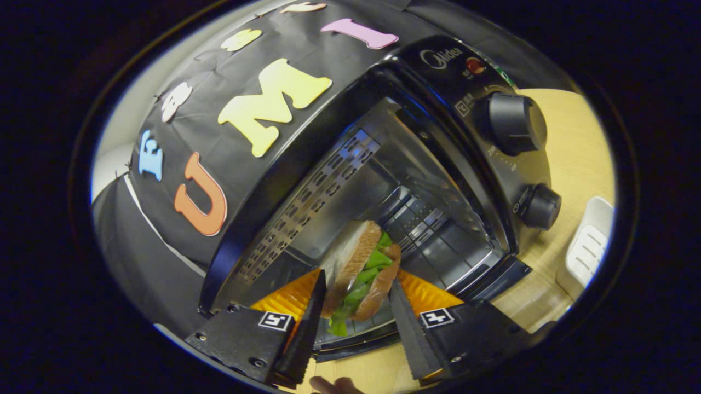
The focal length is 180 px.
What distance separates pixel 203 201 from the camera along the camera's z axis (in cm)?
49.0

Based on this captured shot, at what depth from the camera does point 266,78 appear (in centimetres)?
42.6

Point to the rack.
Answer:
[356, 330]

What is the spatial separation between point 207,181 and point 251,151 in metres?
0.227

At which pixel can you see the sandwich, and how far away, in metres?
(358, 273), 0.104 metres

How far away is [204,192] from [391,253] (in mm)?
688

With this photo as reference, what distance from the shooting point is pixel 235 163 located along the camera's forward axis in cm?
48.2

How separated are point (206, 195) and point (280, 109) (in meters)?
0.437

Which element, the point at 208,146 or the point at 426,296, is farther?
the point at 208,146

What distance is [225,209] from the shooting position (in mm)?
507

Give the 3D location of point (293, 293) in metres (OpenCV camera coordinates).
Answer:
(-0.036, 0.064, 0.090)

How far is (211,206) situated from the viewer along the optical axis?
1.636 ft

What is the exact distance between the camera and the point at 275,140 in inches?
19.02

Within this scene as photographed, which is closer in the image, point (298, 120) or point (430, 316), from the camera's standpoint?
point (430, 316)

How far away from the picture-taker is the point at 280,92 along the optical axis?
0.451 meters

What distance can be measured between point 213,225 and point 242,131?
1.336ft

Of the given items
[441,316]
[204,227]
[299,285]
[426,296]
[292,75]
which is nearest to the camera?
[441,316]

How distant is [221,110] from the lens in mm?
429

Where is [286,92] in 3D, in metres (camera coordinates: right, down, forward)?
(-0.219, -0.415, 0.452)
